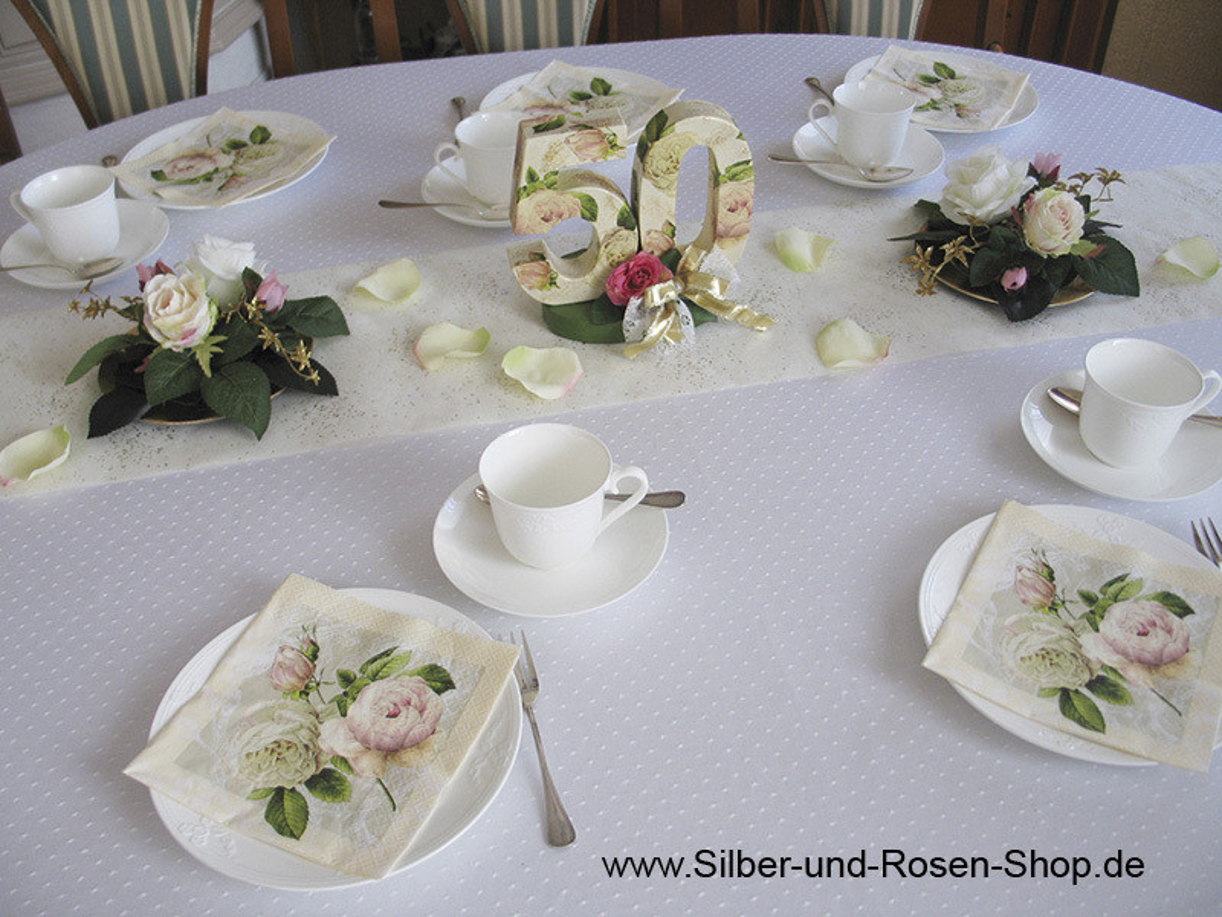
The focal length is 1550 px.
Can you tell whether the white dinner plate at (436,827) is broader than 50 cm?
A. No
B. Yes
Answer:
A.
Can you tell whether the folded napkin at (330,726) is broader than 10 cm?
A. No
B. Yes
Answer:
B.
What's the overall length of the silver spoon at (645,502)?
A. 13.7 cm
B. 8.7 cm
Answer:
A.
Looking at this photo, is the folded napkin at (330,726) or the floral centerpiece arrangement at (206,343) farther from where the picture was taken?
A. the floral centerpiece arrangement
B. the folded napkin
Answer:
A.
which is nearer, the silver fork at (550,793) or the silver spoon at (645,502)
A. the silver spoon
B. the silver fork
Answer:
B.
What's the range from the camera to the white dinner plate at (436,827)?
A. 83.6 cm
B. 33.6 cm
C. 53.0 cm
Answer:
A.
